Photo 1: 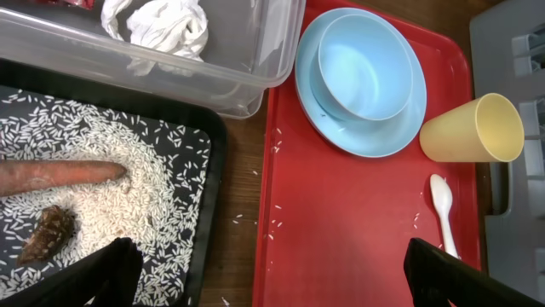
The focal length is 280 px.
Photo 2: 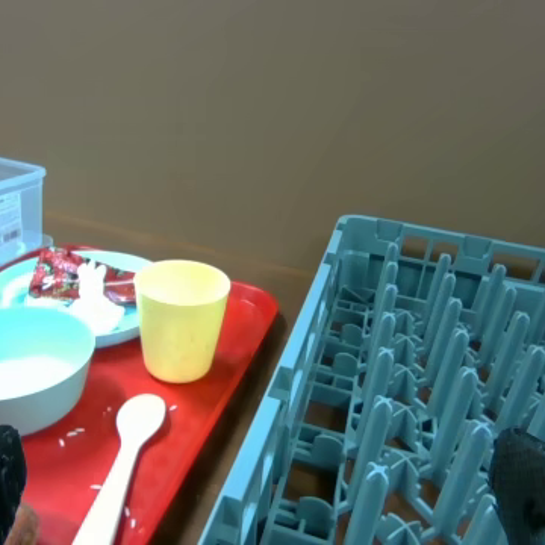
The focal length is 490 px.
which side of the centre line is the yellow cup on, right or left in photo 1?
Right.

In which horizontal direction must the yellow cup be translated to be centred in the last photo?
Right.

